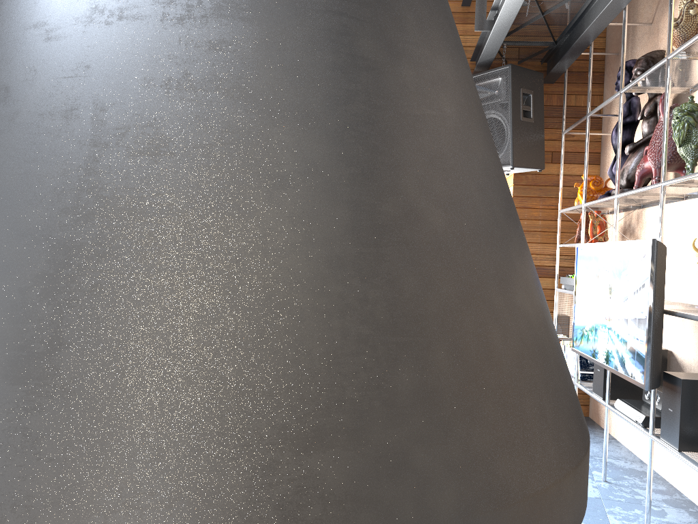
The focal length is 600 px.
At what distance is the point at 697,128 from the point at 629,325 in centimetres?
89

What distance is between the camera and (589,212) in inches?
155

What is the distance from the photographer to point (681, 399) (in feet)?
8.21

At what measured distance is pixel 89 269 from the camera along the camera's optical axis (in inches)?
21.7

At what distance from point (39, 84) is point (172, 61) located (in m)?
0.14

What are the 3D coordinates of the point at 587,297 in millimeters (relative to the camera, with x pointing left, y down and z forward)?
(-1323, 202, 3358)

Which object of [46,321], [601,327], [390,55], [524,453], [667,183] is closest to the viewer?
[46,321]

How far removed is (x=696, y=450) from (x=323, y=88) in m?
2.55

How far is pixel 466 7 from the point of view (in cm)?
473

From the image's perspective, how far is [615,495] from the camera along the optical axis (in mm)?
3117

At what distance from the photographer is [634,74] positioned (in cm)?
343

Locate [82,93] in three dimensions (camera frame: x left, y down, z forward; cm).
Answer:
(27, -17, 62)

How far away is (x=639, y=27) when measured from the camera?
4022mm

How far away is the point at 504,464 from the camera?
62 centimetres

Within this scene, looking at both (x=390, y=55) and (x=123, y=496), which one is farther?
(x=390, y=55)

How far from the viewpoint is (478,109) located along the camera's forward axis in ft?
2.85

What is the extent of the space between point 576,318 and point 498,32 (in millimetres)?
1781

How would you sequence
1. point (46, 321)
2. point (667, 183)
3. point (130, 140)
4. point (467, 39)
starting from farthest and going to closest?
point (467, 39), point (667, 183), point (130, 140), point (46, 321)

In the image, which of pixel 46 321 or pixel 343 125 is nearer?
pixel 46 321

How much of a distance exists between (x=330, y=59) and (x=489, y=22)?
11.4 feet

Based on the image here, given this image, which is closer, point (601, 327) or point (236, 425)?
point (236, 425)

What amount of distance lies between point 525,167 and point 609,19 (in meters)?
1.07

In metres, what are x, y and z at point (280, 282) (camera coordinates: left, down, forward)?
(0.06, 0.02, 0.57)
